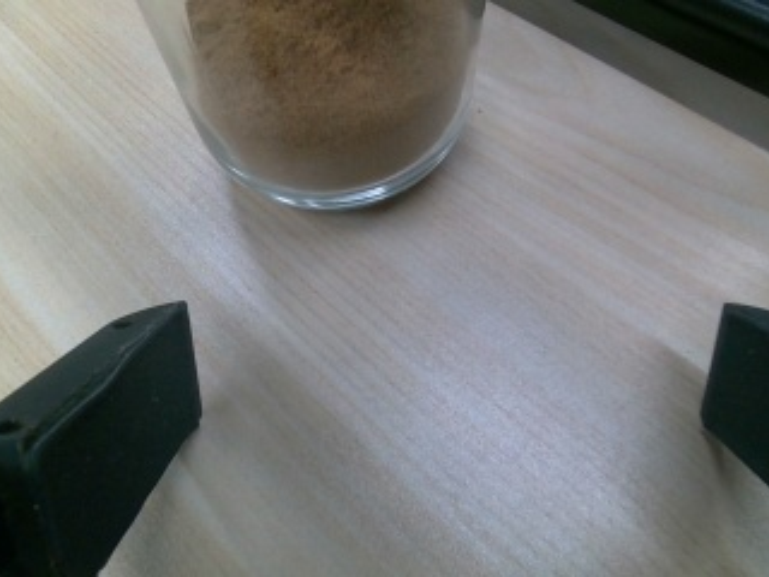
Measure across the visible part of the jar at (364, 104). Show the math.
Real size ≈ 7.6 cm
Endpoints: (186, 104), (467, 104)
Size in the image = 467 − 186 = 281 px
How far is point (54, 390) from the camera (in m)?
0.06
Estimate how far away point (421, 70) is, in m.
0.12
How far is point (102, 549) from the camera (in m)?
0.07
